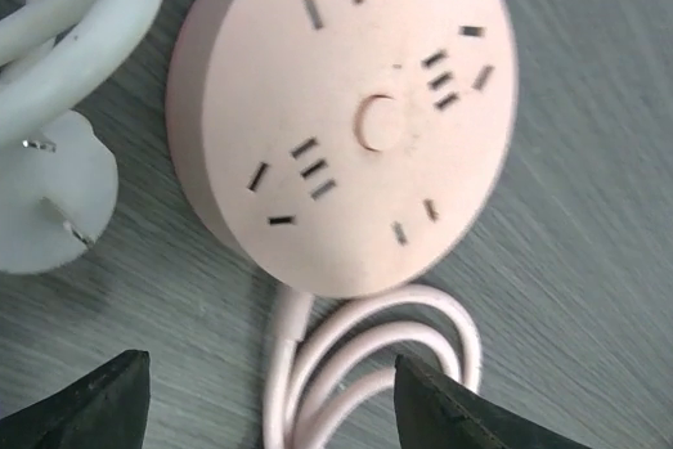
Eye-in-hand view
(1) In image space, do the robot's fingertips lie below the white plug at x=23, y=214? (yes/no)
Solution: Yes
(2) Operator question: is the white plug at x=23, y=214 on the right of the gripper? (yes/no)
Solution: No
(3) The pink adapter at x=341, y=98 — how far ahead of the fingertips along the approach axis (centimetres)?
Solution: 4.4 cm
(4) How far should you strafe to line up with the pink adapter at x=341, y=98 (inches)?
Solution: Right by 0.7 in
